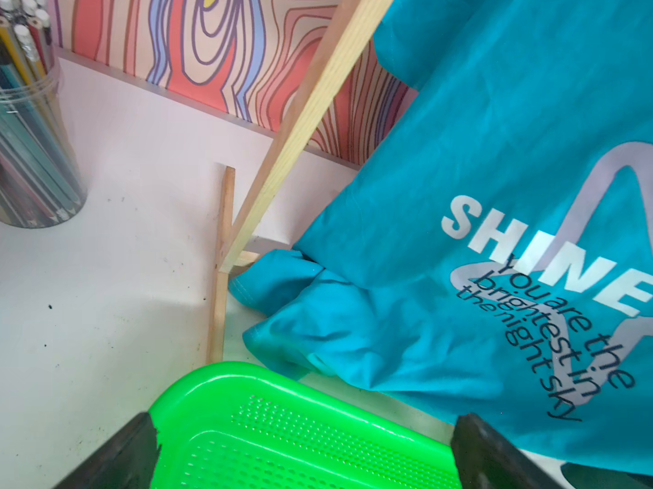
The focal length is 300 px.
> sideways move needed to align with the turquoise t-shirt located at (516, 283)?
Compared with the fingertips, the turquoise t-shirt sits off to the side by 16.5 cm right.
> Given the gripper's current pointing direction, how far ahead of the fingertips is the basket located at (277, 461)?
Looking down the gripper's axis, the fingertips are behind the basket located at (277, 461) by 11.7 cm.
> In the wrist view, how should the gripper be shifted to sit in line with the basket located at (277, 461)?
Pointing the fingers straight at the basket located at (277, 461) calls for a shift of 2.3 cm left and 21.0 cm down.
> Is the turquoise t-shirt still farther away than 6 cm along the line the tool tip is pointing? Return a boolean.
True
